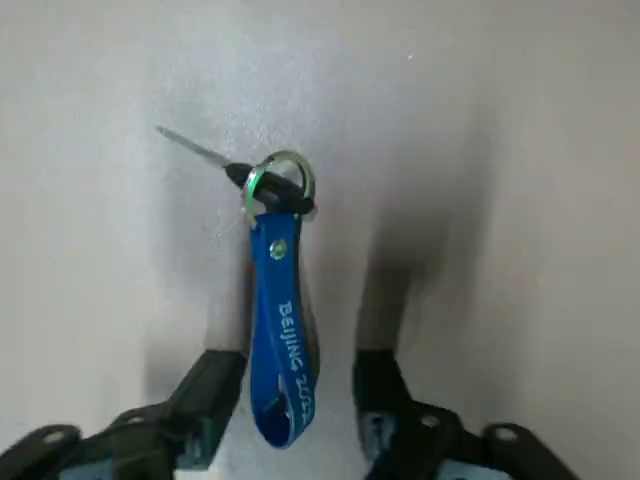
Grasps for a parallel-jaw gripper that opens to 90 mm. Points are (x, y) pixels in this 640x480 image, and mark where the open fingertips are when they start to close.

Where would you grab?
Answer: [[223, 305], [329, 296]]

